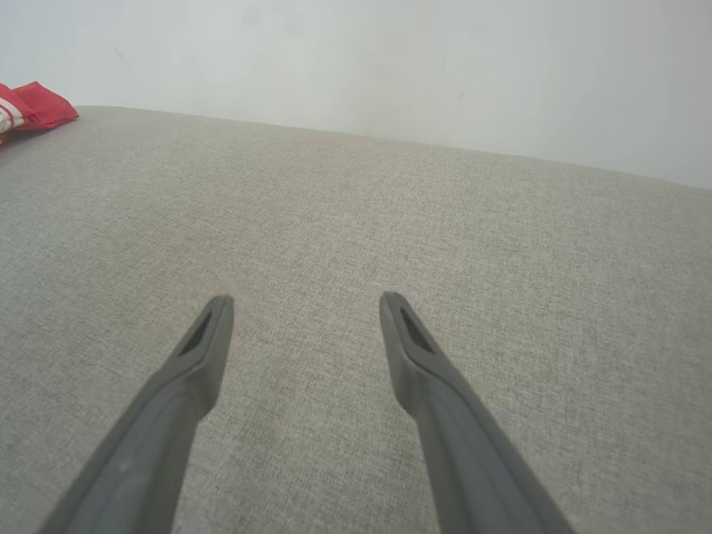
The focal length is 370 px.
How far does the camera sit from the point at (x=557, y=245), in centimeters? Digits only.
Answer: 22.1
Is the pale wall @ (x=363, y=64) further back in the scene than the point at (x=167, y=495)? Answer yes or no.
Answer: yes
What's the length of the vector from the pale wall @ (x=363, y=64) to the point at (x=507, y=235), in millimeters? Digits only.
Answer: 361
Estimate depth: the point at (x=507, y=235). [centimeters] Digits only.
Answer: 22.7
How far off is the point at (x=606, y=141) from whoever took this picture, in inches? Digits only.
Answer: 17.6
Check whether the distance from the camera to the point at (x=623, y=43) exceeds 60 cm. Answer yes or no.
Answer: no
